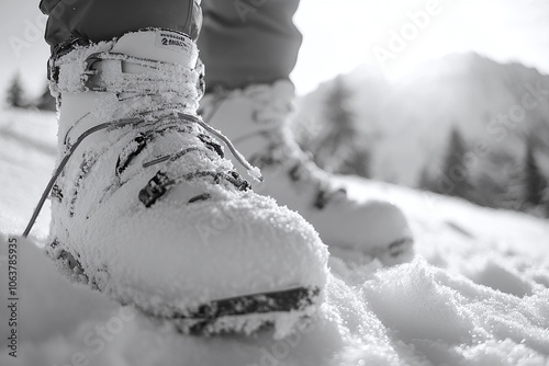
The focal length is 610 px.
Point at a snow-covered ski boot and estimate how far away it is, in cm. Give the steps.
Position in the image: (167, 195)
Opposite edges: (62, 48), (279, 331)
Size in pixels = sqrt((279 - 62)^2 + (331 - 48)^2) = 357 px
True size: about 36.0 cm
Depth = focal length * true size / size in pixels = 610 * 36.0 / 357 = 61.5 cm
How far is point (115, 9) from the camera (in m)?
0.64
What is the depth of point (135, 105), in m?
0.64
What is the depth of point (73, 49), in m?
0.64
